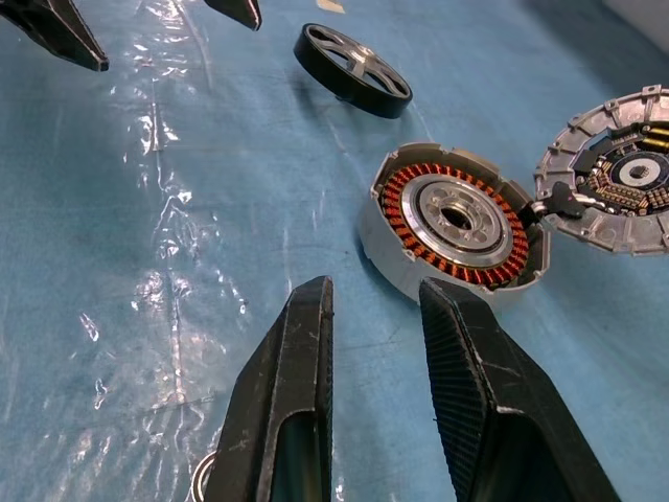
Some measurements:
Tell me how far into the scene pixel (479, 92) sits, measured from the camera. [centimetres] About 33.2 cm
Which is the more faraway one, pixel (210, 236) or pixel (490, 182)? Pixel (490, 182)
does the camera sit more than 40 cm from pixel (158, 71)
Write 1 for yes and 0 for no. 0
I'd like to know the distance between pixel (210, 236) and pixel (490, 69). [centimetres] About 30.9 cm
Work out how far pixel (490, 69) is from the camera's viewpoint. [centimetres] About 36.3 cm
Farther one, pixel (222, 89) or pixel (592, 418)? Pixel (222, 89)
